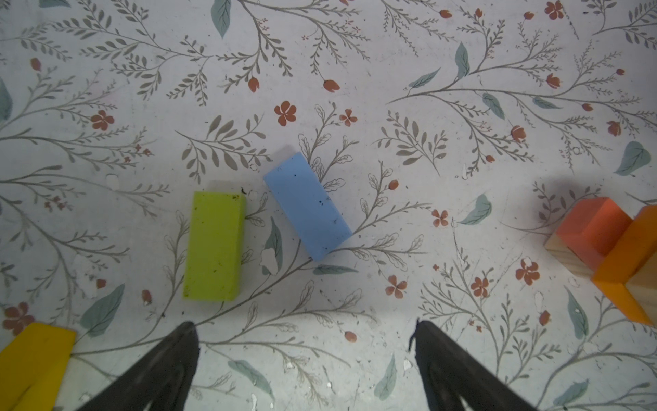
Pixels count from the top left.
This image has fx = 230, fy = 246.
(1) To drag the blue block at (293, 182) away from the yellow block at (37, 343), should I pull it leftward in the picture?
Solution: No
(2) If this photo were mirrored by mistake, on which side of the green block at (217, 209) would the yellow block at (37, 343) appear, left or right?
Solution: Right
